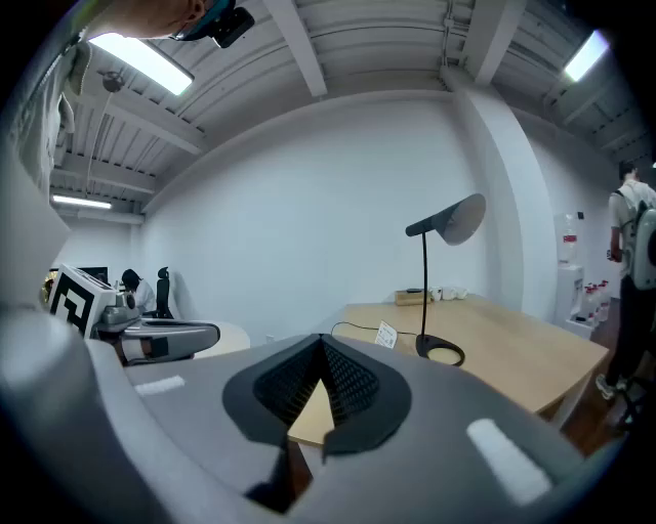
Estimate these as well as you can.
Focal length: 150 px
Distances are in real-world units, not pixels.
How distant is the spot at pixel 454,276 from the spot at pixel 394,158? That's roughly 102.3 cm.
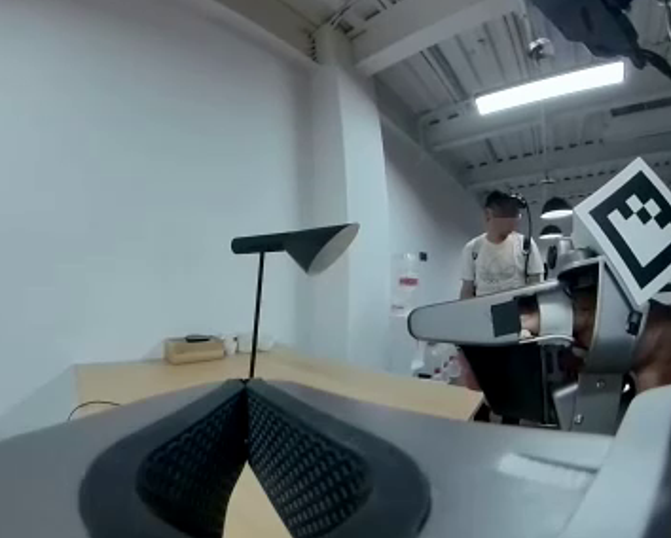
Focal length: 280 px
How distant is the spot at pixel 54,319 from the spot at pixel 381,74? That's roughly 318.2 cm.
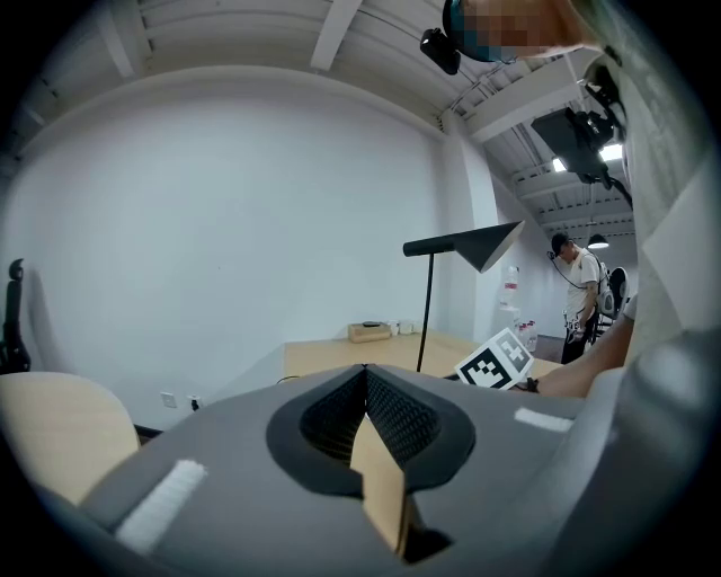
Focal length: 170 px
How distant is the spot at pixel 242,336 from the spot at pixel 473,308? That's roughly 154.3 cm.
